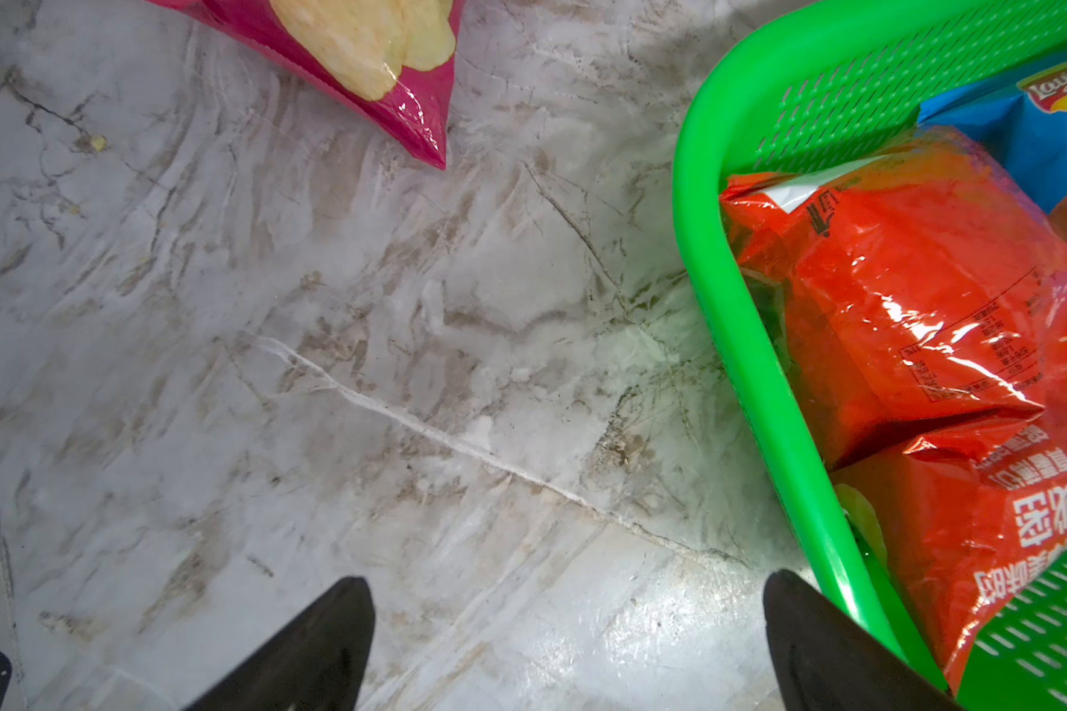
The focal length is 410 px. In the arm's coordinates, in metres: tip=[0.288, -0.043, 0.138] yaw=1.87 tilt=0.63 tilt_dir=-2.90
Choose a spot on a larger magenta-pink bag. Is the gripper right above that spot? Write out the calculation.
Larger magenta-pink bag: pixel (395, 94)
Where the gripper would land: (557, 500)
Offset right in the image ≈ -0.077 m
Offset up in the image ≈ 0.184 m
Image right, in the arm's axes = (cos(yaw), sin(yaw)) = (cos(1.87), sin(1.87)) = (-0.295, 0.956)
Image up, in the arm's axes = (-sin(yaw), cos(yaw)) = (-0.956, -0.295)
Move = offset right · image right + offset up · image up = -0.077 · (-0.295, 0.956) + 0.184 · (-0.956, -0.295) = (-0.153, -0.128) m
Target = tip + move = (0.288, -0.043) + (-0.153, -0.128) = (0.135, -0.171) m
Length of the move = √((-0.153)² + (-0.128)²) = 0.199 m
Lined up (within 0.02 m)? 0.199 ≥ 0.02, so no
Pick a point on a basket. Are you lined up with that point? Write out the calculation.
Basket: pixel (734, 338)
Where the gripper would land: (557, 500)
Offset right in the image ≈ 0.057 m
Offset up in the image ≈ 0.064 m
Image right, in the arm's axes = (cos(yaw), sin(yaw)) = (cos(1.87), sin(1.87)) = (-0.295, 0.956)
Image up, in the arm's axes = (-sin(yaw), cos(yaw)) = (-0.956, -0.295)
Move = offset right · image right + offset up · image up = 0.057 · (-0.295, 0.956) + 0.064 · (-0.956, -0.295) = (-0.078, 0.036) m
Target = tip + move = (0.288, -0.043) + (-0.078, 0.036) = (0.210, -0.007) m
Length of the move = √((-0.078)² + 0.036²) = 0.086 m
Lined up (within 0.02 m)? 0.086 ≥ 0.02, so no
